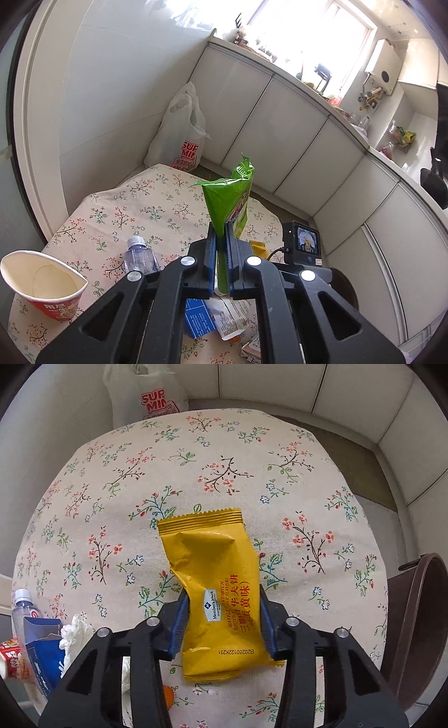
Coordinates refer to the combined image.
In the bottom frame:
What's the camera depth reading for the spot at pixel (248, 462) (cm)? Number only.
17.7
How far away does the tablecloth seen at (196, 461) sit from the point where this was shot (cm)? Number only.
17.8
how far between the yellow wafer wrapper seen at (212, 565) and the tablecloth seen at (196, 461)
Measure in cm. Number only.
13.0
